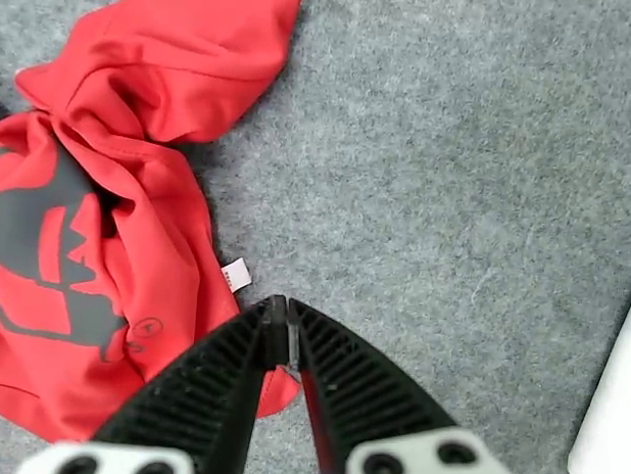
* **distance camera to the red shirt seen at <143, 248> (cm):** 17.8
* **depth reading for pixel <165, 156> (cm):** 18.9
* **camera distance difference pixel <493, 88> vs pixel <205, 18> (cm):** 3.4
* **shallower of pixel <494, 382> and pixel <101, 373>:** pixel <101, 373>
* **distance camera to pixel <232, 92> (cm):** 18.4
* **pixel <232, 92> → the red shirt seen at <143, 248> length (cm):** 7.1
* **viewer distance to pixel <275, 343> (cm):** 11.9
